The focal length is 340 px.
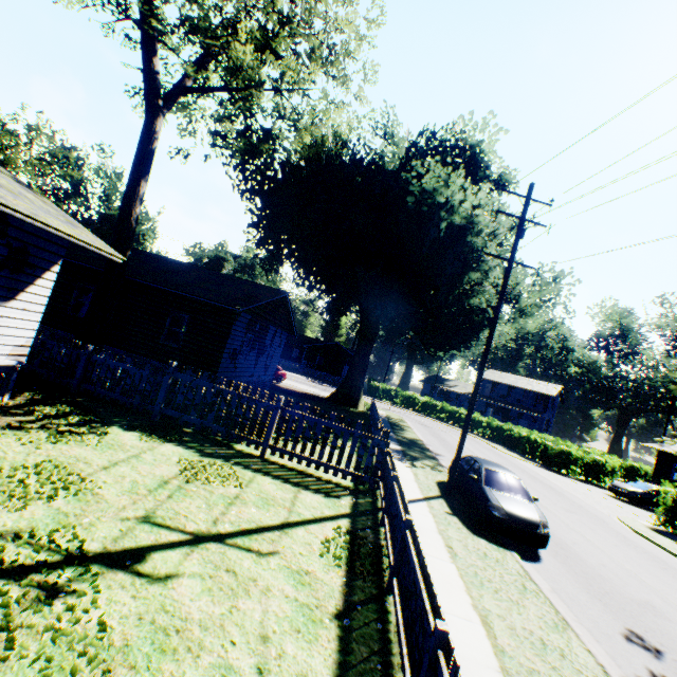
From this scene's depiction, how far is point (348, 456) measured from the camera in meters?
10.5

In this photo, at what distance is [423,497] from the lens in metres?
11.0

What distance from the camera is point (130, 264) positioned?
667 inches

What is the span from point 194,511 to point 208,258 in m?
75.0

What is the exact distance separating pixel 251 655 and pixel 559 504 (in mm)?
17760

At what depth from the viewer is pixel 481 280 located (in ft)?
79.0

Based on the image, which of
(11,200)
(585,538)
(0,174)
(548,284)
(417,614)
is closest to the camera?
(417,614)

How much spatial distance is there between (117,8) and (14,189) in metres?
17.5

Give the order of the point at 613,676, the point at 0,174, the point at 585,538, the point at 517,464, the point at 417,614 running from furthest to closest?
the point at 517,464, the point at 585,538, the point at 0,174, the point at 613,676, the point at 417,614

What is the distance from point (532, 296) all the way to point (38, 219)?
3003 centimetres

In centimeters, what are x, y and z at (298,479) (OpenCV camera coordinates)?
(-112, 400, 959)

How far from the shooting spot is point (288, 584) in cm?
523

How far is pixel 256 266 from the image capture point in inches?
2896

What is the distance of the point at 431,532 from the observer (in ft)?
27.8

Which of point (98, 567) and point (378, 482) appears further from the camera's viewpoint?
point (378, 482)

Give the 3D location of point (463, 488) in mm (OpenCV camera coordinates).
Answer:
(4293, 5127, 11594)

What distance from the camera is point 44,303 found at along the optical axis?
9.09 m

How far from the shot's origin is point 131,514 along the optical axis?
5.78 meters

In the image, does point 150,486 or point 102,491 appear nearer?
point 102,491

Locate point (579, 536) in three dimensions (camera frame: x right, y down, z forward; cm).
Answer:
(865, 713, 1217)

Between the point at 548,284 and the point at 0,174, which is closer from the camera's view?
the point at 0,174

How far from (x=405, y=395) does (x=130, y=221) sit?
40353mm

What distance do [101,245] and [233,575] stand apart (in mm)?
8626
